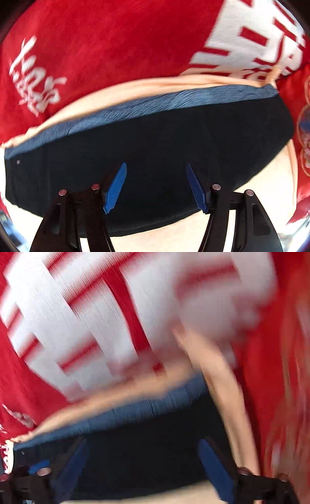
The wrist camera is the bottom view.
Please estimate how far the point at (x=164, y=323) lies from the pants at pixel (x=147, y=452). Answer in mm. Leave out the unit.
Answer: 161
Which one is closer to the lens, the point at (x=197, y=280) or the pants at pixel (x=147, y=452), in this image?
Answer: point at (x=197, y=280)
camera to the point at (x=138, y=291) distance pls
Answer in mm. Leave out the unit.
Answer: 137
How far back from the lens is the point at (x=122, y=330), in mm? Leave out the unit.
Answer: 169
